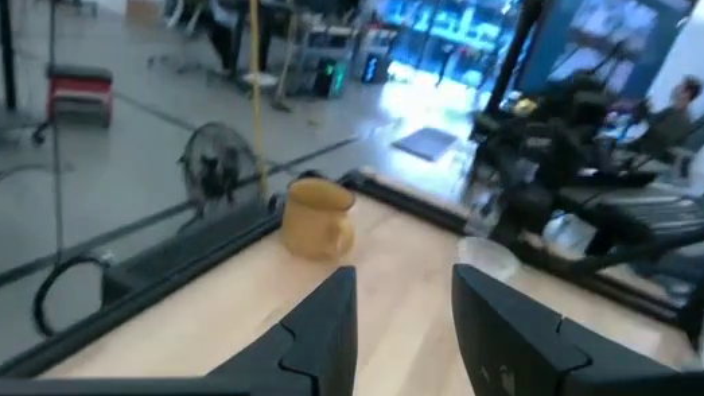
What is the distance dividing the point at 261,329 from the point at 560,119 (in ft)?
2.015

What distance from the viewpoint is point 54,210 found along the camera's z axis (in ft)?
7.050

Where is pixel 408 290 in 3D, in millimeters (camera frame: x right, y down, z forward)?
(91, 148, 696)

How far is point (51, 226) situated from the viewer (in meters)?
2.035

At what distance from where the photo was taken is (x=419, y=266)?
2.531 feet

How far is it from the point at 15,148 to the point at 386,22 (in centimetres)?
437.4

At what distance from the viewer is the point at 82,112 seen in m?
3.063

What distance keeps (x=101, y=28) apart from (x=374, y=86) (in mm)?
3683

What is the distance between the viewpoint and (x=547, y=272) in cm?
87.2

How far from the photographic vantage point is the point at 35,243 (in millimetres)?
1905

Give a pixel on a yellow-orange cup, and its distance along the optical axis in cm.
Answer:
(318, 216), 67.2 cm

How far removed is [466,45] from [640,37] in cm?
420.3

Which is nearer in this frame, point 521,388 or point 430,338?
point 521,388

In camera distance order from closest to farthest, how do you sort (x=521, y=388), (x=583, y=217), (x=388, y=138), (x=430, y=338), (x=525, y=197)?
(x=521, y=388) → (x=430, y=338) → (x=525, y=197) → (x=583, y=217) → (x=388, y=138)

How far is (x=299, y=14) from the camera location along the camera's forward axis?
507.7 centimetres

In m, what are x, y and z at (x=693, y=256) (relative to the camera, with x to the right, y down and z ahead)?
(0.825, 0.142, 1.020)

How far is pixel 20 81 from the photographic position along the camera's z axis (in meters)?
3.269

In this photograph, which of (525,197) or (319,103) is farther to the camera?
(319,103)
